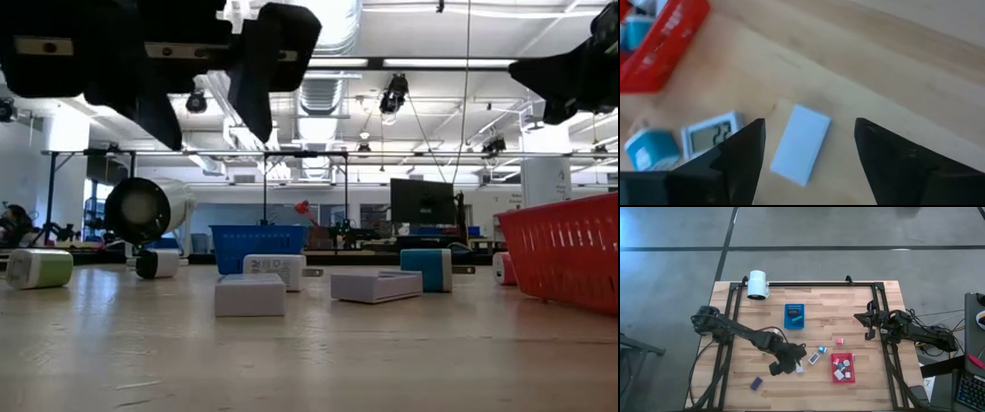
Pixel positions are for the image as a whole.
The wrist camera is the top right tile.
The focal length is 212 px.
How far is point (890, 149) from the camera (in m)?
0.07
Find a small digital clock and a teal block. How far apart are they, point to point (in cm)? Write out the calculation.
Small digital clock: pixel (713, 134), depth ≈ 20.8 cm
Teal block: pixel (651, 150), depth ≈ 19.9 cm
Offset across the image ≈ 5.8 cm
Depth offset = 20.8 - 19.9 = 0.9 cm
Straight-line distance = sqrt(offset across the image^2 + depth offset^2) = sqrt(5.8^2 + 0.9^2) = 5.9 cm
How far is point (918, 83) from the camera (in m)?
0.19
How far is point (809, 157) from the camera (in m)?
0.18
